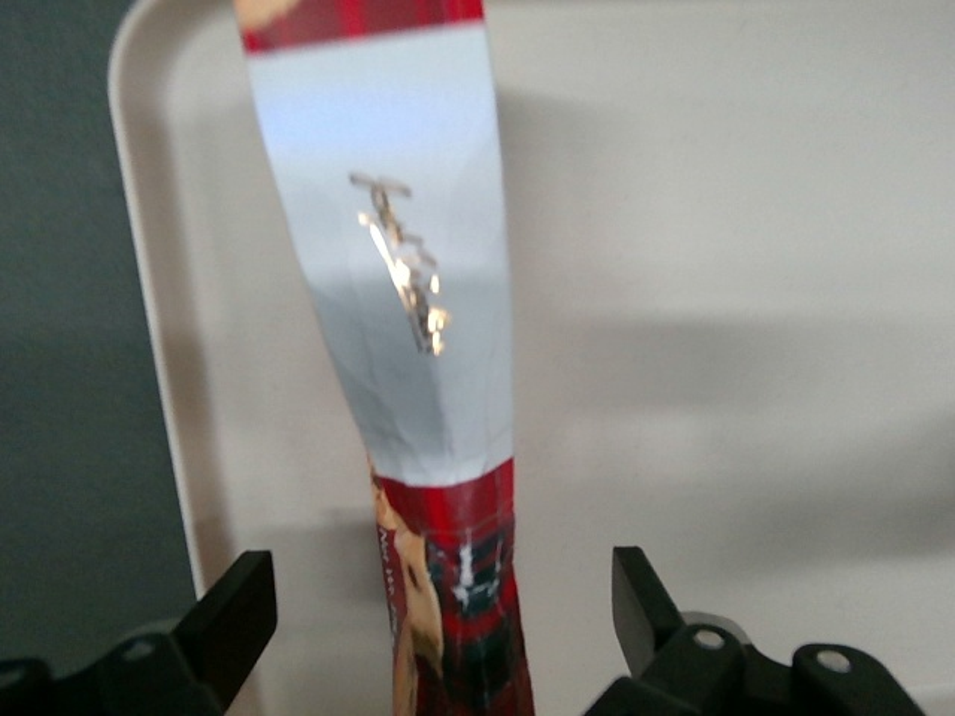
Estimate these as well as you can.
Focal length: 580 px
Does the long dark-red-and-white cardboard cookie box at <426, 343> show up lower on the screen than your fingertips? No.
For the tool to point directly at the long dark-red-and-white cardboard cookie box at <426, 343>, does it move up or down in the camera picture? Up.
